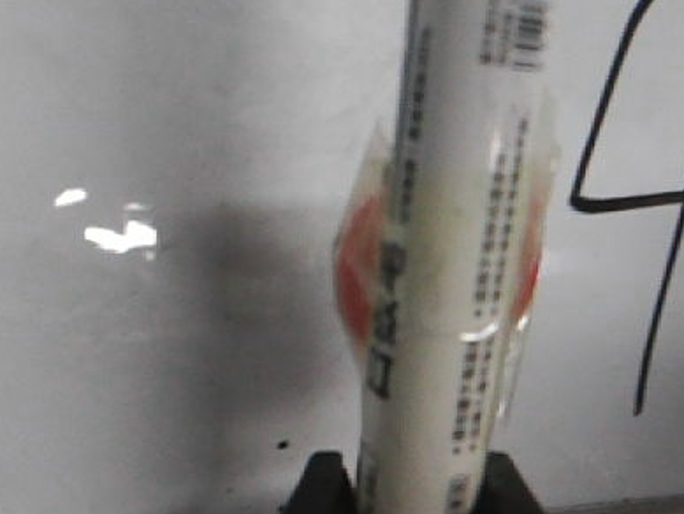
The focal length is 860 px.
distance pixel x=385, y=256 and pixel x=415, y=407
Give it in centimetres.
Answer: Approx. 1.7 centimeters
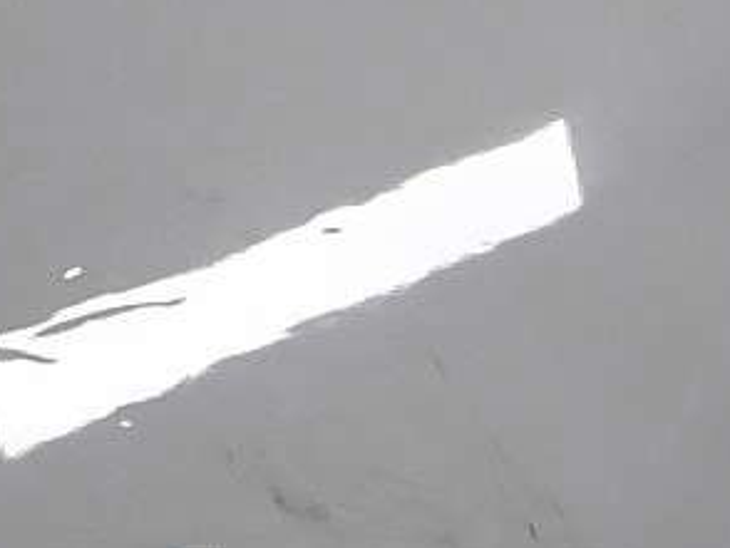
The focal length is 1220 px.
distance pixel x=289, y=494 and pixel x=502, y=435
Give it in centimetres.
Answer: Approx. 4.5 centimeters
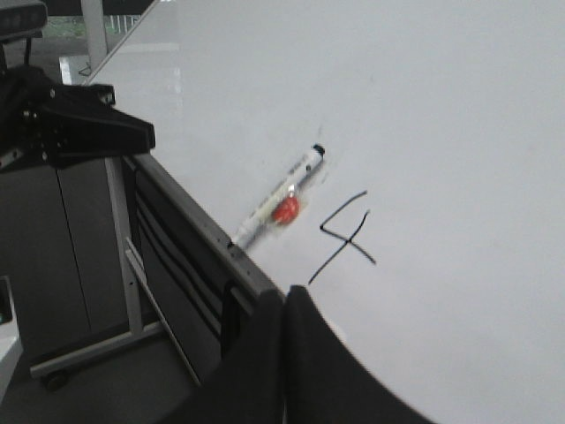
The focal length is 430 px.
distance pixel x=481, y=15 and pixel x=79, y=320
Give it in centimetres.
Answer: Approx. 125.8 centimeters
